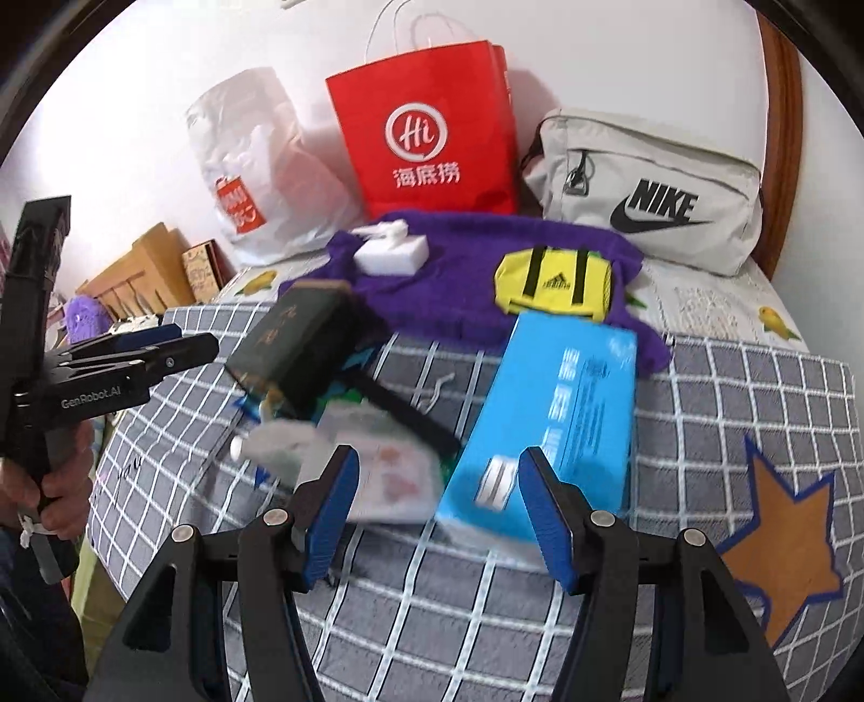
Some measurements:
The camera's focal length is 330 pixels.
In a top-bottom mirrored copy of this photo, which side shows the dark green box at pixel (300, 343), right or left?
(a) right
(b) left
b
Right or left: which direction should I push the dark green box at pixel (300, 343) to widen its gap from the photo's centre line?
(a) left
(b) right
a
If a line-scan sensor read this frame column by column starting from the right edge, which would it capture first, the blue tissue pack or the white sponge block at pixel (392, 254)?
(a) the blue tissue pack
(b) the white sponge block
a
After the white sponge block at pixel (392, 254) and the blue tissue pack trade places, the white sponge block at pixel (392, 254) ends up on which side of where it started in the image, left or right?
(a) right
(b) left
a
